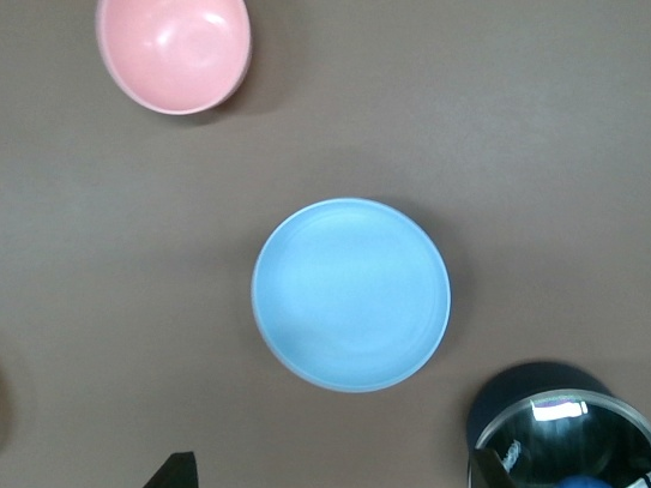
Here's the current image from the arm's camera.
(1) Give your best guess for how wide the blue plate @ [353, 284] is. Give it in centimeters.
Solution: 19.7 cm.
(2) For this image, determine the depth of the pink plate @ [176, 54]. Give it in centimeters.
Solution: 44.4 cm.
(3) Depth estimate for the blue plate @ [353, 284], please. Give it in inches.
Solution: 18.9 in.
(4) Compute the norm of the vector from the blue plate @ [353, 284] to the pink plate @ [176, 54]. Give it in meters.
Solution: 0.281 m.
